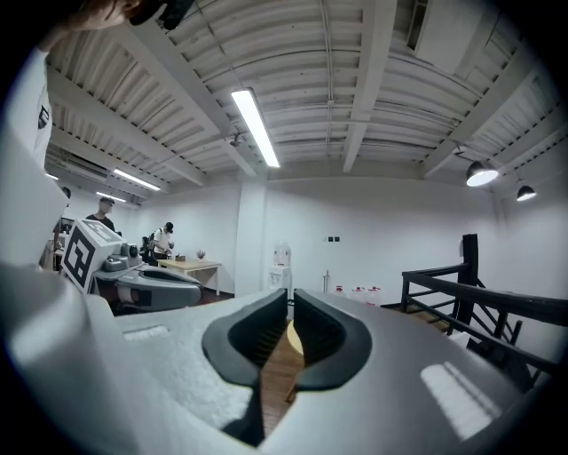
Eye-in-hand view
<question>Where in the image can you see the distant desk?</question>
<answer>(192, 264)</answer>
<question>Give me the depth of pixel (271, 145). (in m)</question>
<answer>Somewhere near 1.44 m.</answer>
<question>I want to know how far pixel (407, 203) is from the camera. (in m)</question>
<answer>It's 2.15 m away.</answer>
